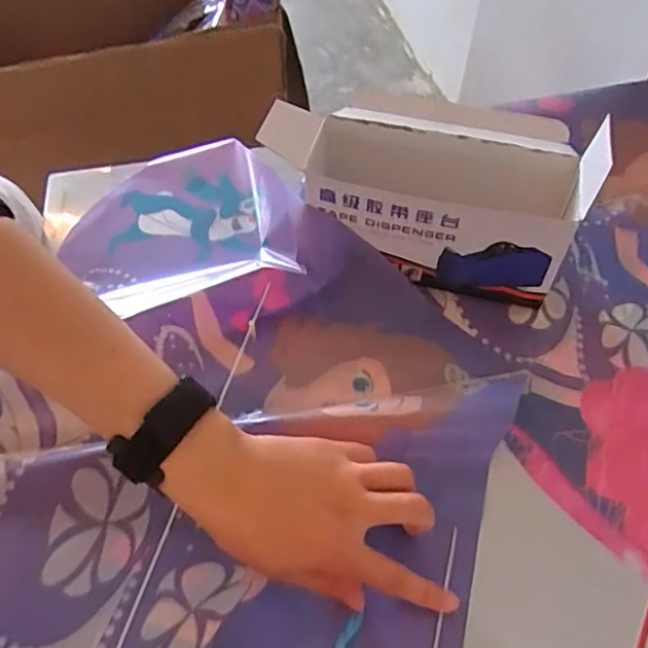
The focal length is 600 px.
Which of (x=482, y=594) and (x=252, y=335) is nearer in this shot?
(x=482, y=594)

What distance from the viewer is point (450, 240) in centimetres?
47.4

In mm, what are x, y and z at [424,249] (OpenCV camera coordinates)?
(82, -61, 488)

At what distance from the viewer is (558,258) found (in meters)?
0.457

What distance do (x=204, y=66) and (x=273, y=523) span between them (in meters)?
0.883

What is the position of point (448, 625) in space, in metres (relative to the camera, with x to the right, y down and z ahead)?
(0.074, 0.179, 0.353)

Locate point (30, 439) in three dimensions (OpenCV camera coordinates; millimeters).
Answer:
(-214, 84, 433)

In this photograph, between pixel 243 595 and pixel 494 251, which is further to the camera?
pixel 494 251

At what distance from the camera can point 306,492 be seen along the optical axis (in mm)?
341

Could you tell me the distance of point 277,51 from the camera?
106.0 centimetres

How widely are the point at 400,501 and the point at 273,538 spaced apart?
3.08 inches

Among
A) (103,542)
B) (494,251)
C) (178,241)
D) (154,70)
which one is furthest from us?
(154,70)

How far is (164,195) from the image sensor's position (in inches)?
23.77

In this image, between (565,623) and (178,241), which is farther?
(178,241)

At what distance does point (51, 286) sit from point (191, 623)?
21.5 cm

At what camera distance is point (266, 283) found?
0.492 metres

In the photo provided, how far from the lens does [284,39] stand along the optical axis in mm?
1050

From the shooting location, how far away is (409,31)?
1.972 m

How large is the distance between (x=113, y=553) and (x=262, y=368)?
6.74 inches

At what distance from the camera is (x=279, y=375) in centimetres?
47.7

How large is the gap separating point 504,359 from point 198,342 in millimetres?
249

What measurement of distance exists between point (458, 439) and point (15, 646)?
304mm

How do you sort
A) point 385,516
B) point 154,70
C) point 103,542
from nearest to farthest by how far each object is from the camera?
1. point 385,516
2. point 103,542
3. point 154,70
